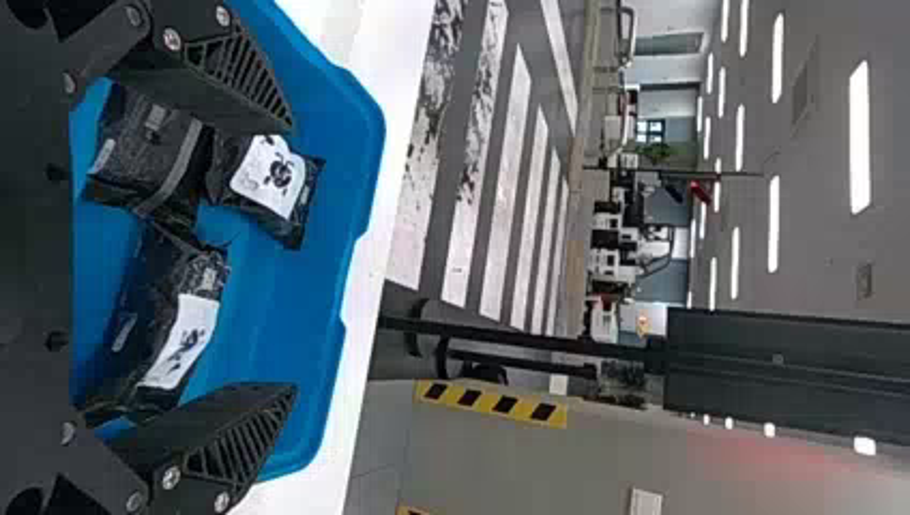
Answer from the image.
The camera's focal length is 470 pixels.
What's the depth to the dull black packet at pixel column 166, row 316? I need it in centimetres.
I'd estimate 27.6 centimetres.

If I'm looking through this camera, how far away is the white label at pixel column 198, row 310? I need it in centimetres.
About 29.8 centimetres from the camera.

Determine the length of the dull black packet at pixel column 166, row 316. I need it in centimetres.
Estimated 11.5 centimetres.

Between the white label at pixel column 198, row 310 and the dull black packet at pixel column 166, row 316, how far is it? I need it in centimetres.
Looks like 2.3 centimetres.

